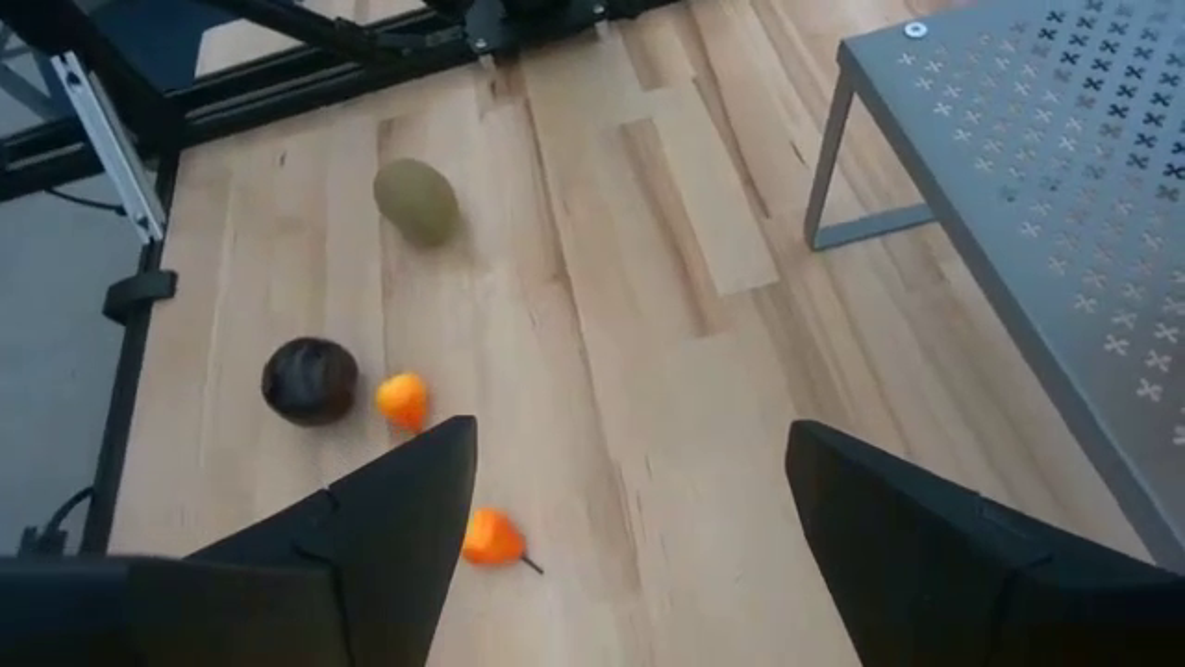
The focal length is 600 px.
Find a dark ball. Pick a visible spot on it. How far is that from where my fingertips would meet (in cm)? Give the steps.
Where the fingertips would meet: pixel (646, 441), depth ~ 10.9 cm
Dark ball: pixel (310, 378), depth ~ 36.8 cm
Forward = object depth - fingertip depth = 36.8 - 10.9 = 25.9 cm
Right of the fingertips ~ -18.2 cm
Down from the fingertips ~ 0.6 cm
Total distance = sqrt(forward**2 + right**2 + down**2) = sqrt(25.9**2 + (-18.2)**2 + 0.6**2) = 31.7 cm
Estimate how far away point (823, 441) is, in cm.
9.8
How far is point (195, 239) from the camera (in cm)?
50.9
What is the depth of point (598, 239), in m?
0.434
